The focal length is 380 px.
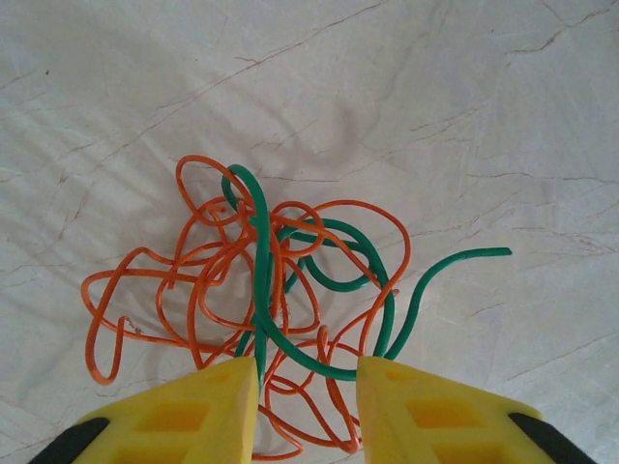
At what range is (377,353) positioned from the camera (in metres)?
0.140

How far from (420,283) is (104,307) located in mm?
119

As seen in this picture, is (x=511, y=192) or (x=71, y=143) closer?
(x=71, y=143)

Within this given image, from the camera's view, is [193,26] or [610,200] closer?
[193,26]

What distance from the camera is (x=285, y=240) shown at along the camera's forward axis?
13.8 centimetres

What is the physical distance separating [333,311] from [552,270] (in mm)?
107

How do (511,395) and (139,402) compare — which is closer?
(139,402)

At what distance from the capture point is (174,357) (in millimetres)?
138

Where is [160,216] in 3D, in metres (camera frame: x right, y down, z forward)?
(-0.050, -0.006, 0.131)

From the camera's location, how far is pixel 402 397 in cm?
7.0

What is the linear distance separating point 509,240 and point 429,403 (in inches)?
4.72

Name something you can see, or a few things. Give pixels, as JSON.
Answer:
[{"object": "dark green cable", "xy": [261, 271]}, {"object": "orange-red cable", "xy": [193, 290]}]

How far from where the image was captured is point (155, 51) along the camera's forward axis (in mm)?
125

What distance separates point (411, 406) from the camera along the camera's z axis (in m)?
0.069

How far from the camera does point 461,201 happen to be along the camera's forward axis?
15.8cm

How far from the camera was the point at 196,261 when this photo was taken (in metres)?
0.134

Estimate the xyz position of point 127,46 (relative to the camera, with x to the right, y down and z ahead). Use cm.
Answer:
(-5.8, -6.1, 12.3)

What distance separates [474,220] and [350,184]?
0.058 metres
